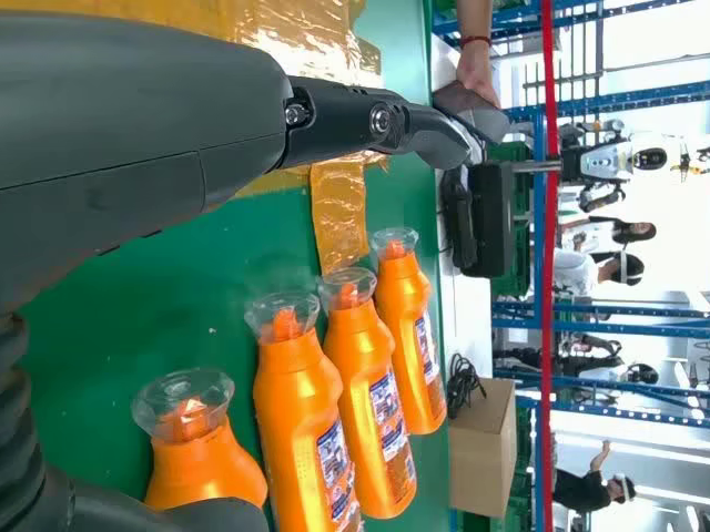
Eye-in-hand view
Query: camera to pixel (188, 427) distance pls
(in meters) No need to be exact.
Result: Its depth is about 0.30 meters.
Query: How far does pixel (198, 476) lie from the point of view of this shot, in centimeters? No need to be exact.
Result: Depth: 30 centimeters.
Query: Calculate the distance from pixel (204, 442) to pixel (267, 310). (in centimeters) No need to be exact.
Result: I get 13 centimeters.
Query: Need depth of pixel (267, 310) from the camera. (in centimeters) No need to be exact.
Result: Depth: 40 centimeters.
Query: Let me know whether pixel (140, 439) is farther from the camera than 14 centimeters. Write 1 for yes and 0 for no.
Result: 1
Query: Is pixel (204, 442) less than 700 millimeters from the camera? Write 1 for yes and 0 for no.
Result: 1
